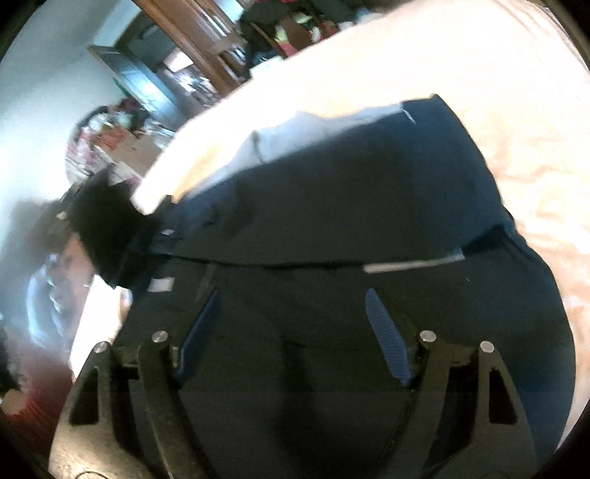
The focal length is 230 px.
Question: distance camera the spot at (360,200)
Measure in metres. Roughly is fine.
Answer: 0.20 metres, roughly.

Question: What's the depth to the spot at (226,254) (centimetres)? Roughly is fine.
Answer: Estimated at 25 centimetres.

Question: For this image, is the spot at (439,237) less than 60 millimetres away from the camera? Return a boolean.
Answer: false

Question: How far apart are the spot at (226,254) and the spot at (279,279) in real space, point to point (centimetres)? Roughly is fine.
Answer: Somewhere around 8 centimetres.

